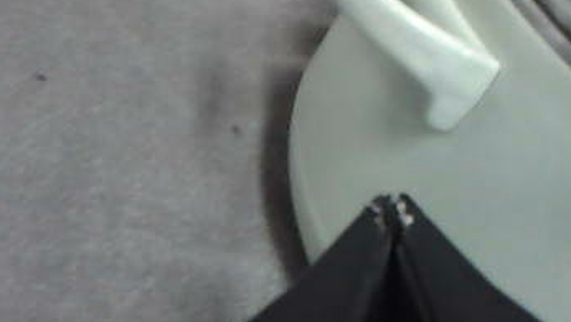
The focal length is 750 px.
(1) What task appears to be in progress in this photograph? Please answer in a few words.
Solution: Reaching towards a pale, rounded object
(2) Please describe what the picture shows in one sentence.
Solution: The tips of a black gripper are positioned over a pale, smooth, rounded object with a white, handle-like piece, which rests on a mottled grey surface.
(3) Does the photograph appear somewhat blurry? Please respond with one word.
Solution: Yes
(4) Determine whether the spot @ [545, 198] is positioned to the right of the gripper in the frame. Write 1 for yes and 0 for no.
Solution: 1
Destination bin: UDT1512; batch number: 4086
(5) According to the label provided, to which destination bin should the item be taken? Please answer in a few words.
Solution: Bin UDT1512
